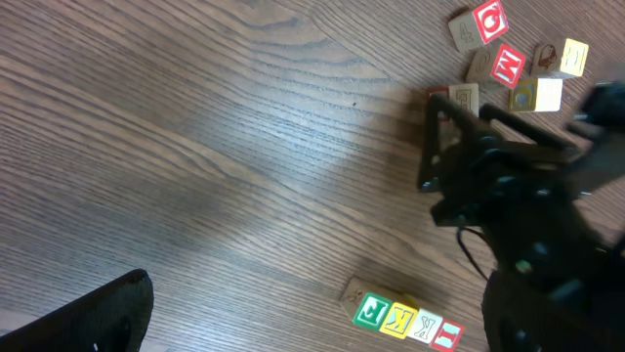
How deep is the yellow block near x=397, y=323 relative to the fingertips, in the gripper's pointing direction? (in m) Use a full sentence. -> The gripper's remaining advance to be level with the yellow block near x=397, y=323 is 0.125 meters.
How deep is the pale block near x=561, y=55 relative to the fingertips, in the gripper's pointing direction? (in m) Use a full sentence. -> The gripper's remaining advance to be level with the pale block near x=561, y=55 is 0.246 meters.
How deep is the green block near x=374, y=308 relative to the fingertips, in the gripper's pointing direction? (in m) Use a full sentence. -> The gripper's remaining advance to be level with the green block near x=374, y=308 is 0.124 meters.
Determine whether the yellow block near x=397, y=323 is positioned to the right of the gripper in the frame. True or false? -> True
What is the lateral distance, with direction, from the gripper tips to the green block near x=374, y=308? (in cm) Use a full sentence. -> In the left-right direction, the green block near x=374, y=308 is displaced from the claw by 5.2 centimeters to the right.
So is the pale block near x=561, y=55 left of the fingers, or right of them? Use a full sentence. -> The side of the gripper that the pale block near x=561, y=55 is on is the right.
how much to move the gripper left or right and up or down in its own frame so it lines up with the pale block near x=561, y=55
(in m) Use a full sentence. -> The sideways and vertical offset from the gripper's axis to the pale block near x=561, y=55 is 0.233 meters to the right and 0.045 meters up.
